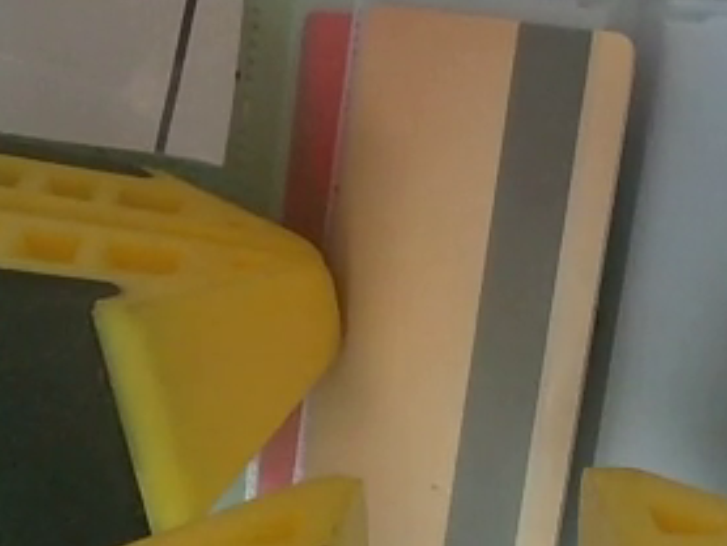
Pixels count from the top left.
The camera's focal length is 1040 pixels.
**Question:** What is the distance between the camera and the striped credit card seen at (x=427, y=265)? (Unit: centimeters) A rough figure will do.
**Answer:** 14 cm

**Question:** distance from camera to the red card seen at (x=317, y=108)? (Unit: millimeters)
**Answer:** 160 mm

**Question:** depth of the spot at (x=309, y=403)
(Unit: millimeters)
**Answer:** 162 mm

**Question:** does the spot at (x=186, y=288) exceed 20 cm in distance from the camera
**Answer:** No

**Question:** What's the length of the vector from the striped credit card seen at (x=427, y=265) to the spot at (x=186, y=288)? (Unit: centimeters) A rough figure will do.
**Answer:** 3 cm

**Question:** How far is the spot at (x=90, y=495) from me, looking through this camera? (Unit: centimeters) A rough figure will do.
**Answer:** 13 cm

